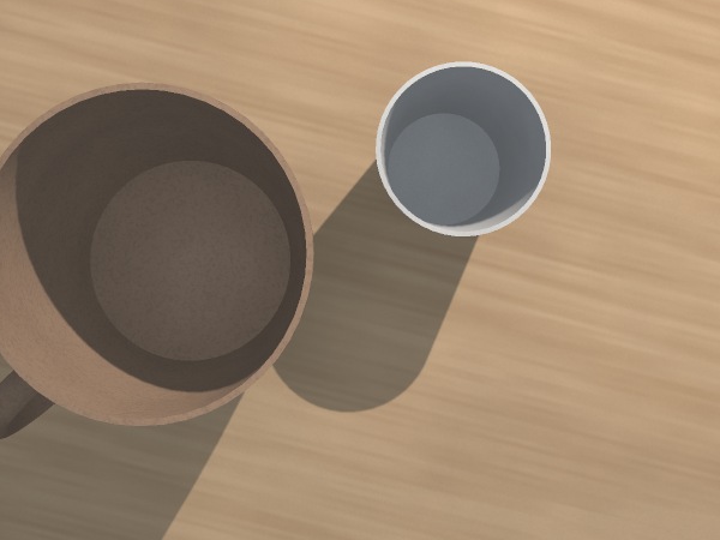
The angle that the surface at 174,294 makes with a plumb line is 90 degrees.
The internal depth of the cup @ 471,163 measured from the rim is 2.4 inches.
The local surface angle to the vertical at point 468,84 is 5 degrees.
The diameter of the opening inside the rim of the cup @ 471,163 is 2.1 inches.
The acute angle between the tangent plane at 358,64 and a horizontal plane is 0 degrees.
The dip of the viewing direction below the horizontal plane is 89 degrees.
